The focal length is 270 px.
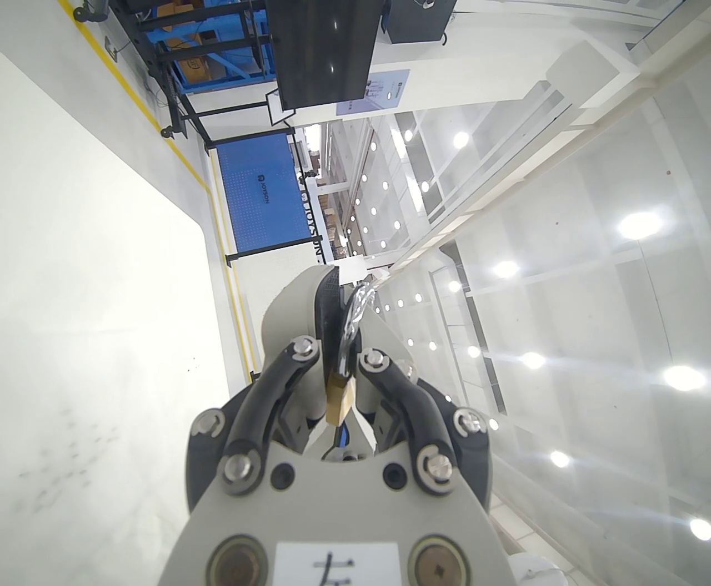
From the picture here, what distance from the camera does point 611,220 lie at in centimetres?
481.7

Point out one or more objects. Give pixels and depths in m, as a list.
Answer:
- table (83, 276): 0.270 m

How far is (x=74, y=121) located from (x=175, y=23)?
90.63 inches

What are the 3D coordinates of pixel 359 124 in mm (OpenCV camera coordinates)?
(500, -6323, 9819)

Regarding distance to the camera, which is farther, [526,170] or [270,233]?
[526,170]

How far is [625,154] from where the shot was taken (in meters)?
4.301

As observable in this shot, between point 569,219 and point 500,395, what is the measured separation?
213.04 inches

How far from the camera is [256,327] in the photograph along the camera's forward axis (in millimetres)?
3123

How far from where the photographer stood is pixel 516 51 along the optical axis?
2.745 meters

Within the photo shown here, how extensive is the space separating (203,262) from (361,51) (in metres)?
2.376

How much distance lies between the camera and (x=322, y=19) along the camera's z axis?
1738 mm

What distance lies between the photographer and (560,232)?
5.785 meters

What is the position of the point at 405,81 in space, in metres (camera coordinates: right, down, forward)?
(0.684, -2.418, 2.933)

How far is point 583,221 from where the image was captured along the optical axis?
5.297 meters

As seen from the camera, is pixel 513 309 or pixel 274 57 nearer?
pixel 274 57

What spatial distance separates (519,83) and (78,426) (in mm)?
4890

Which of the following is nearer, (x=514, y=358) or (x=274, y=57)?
(x=274, y=57)

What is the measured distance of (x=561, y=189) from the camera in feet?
18.224
